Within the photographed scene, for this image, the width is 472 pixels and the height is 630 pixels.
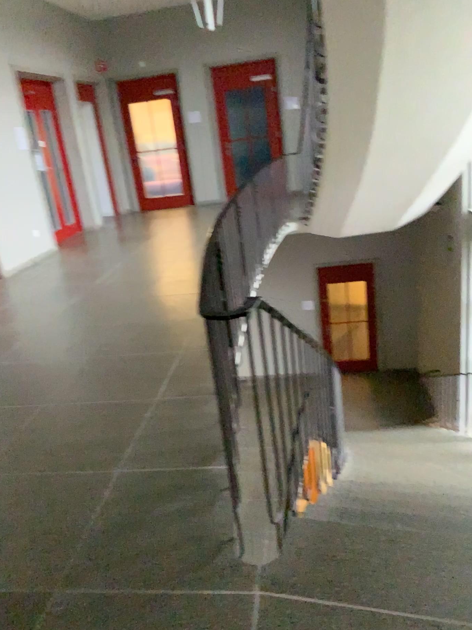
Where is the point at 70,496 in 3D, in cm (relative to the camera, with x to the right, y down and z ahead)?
(-70, 77, 232)

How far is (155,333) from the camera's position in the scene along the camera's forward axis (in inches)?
159

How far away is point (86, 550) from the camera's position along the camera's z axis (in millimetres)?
2004

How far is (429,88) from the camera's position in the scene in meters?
4.10

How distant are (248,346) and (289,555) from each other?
81 cm

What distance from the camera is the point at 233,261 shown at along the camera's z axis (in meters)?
4.12

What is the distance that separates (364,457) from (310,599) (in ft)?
9.30

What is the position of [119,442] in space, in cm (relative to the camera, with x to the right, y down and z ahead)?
(-57, 62, 269)

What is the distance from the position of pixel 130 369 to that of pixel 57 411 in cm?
56

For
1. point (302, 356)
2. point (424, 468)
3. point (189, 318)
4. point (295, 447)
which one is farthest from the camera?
point (189, 318)

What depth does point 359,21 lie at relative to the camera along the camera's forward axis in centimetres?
342

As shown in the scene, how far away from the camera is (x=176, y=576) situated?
6.04 ft

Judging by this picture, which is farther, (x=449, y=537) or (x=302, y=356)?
(x=302, y=356)

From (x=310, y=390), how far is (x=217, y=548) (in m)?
1.17

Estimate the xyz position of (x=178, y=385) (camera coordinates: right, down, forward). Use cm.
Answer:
(-33, 41, 318)

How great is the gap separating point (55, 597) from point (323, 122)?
3.97 metres

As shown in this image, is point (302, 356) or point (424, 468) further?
point (424, 468)

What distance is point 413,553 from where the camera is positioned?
183 centimetres

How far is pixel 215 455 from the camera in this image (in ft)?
8.16

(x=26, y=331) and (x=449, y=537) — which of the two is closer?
(x=449, y=537)

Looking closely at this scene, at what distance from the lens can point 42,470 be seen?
2.53m

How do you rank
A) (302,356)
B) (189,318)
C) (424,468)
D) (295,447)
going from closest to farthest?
(295,447) < (302,356) < (424,468) < (189,318)

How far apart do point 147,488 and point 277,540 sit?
0.64m
